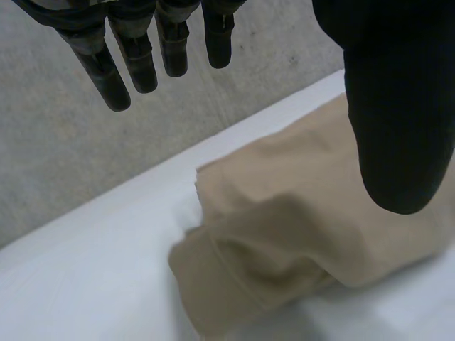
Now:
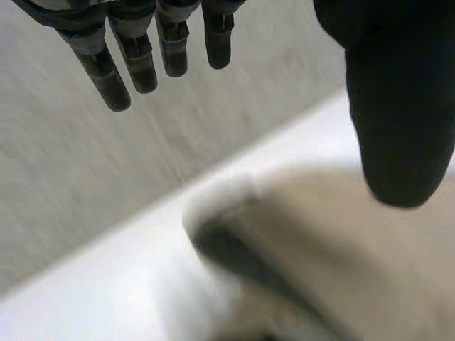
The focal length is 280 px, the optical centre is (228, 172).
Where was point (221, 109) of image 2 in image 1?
[270, 50]
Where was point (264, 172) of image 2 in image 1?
[313, 109]
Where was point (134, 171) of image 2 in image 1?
[179, 107]
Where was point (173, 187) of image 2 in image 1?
[216, 128]
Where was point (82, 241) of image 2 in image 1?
[128, 171]
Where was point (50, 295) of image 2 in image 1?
[100, 210]
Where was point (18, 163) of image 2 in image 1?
[74, 88]
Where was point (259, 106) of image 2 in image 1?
[310, 50]
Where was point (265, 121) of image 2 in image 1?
[315, 68]
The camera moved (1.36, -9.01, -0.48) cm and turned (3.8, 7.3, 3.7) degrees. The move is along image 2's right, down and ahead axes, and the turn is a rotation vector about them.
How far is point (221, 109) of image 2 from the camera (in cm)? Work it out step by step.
Match in image 1: (270, 50)
Lens distortion: small
With the camera's turn undone = (270, 50) rotated by (-3.8, -7.3, -3.7) degrees = (226, 71)
Disparity in y = 71 - 109 = -38 px
Pixels from centre = 71 - 172 = -101 px
Depth = (focal length * move down - pixels from centre * move ahead) / disparity = (280 * (-9.01) - (-101) * (-0.48)) / (-38) = (-2522.8 - 48.48) / (-38) = -2571.28 / (-38) = 67.7 cm
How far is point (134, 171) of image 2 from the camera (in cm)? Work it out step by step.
Match in image 1: (179, 107)
Lens distortion: small
With the camera's turn undone = (179, 107) rotated by (-3.8, -7.3, -3.7) degrees = (138, 129)
Disparity in y = 129 - 171 = -42 px
Pixels from centre = 129 - 172 = -43 px
Depth = (focal length * move down - pixels from centre * move ahead) / disparity = (280 * (-9.01) - (-43) * (-0.48)) / (-42) = (-2522.8 - 20.64) / (-42) = -2543.44 / (-42) = 60.6 cm
